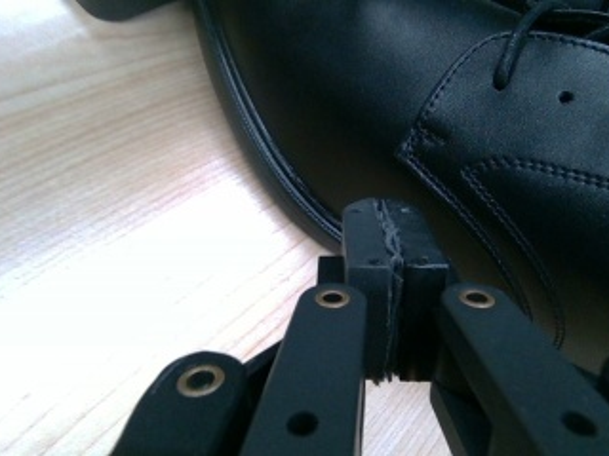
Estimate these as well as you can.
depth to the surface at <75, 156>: 0.153 metres
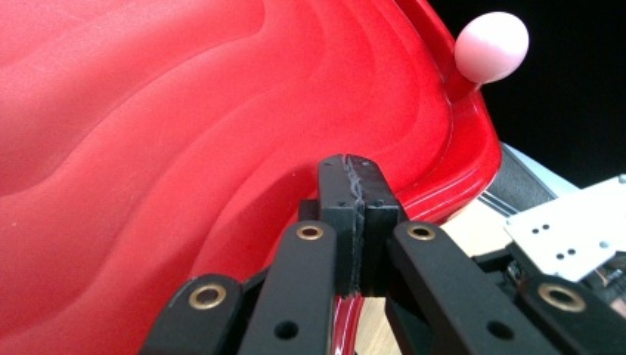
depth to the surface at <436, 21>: 0.161 metres
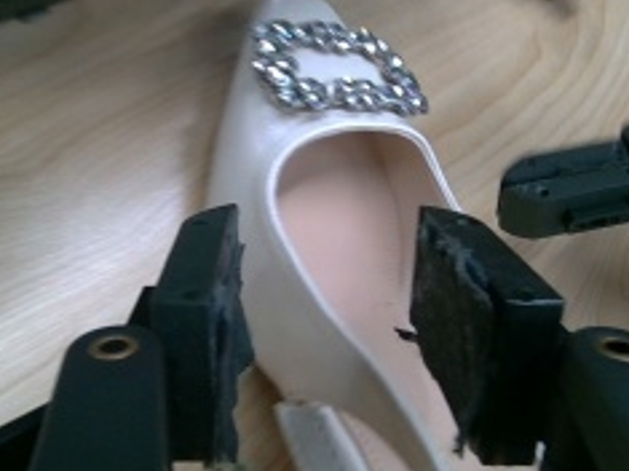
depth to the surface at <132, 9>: 0.209 metres
